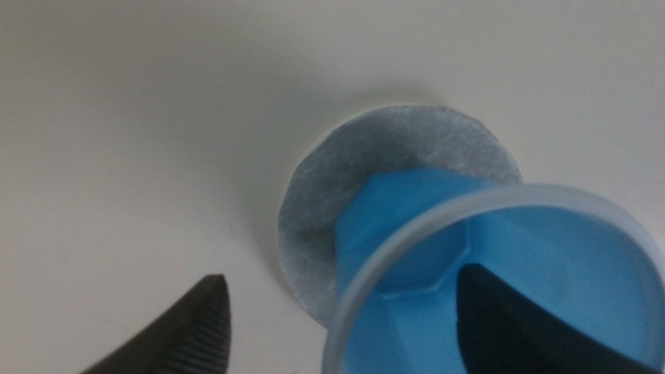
Operator: Distance of the mat @ (x=343, y=178) from the lens (centimeters)? No need to be exact. Use a full sentence.
Robot: The camera depth at the mat @ (x=343, y=178) is 16cm.
Operator: Distance of the point at (x=32, y=102) from the lens (centimeters)? No need to be exact. Use a full sentence.
Robot: The camera depth at the point at (x=32, y=102) is 14cm.
Operator: Distance of the cup @ (x=417, y=224) from the lens (centimeters)? No need to be exact. Use a full sentence.
Robot: The camera depth at the cup @ (x=417, y=224) is 16cm.
Operator: Distance of the point at (x=98, y=332) from the lens (centimeters)? No need to be exact. Use a full sentence.
Robot: The camera depth at the point at (x=98, y=332) is 16cm.
Operator: Distance of the point at (x=636, y=349) from the lens (centimeters)? No need to be exact. Use a full sentence.
Robot: The camera depth at the point at (x=636, y=349) is 18cm.
Operator: Distance of the point at (x=584, y=264) from the lens (centimeters)? No need to be exact. Use a full sentence.
Robot: The camera depth at the point at (x=584, y=264) is 17cm.
Operator: Compute the depth of the point at (x=76, y=15) in camera coordinates. (Unit: centimeters) No need to be exact. Use a full sentence.
Robot: The point at (x=76, y=15) lies at roughly 14cm from the camera.
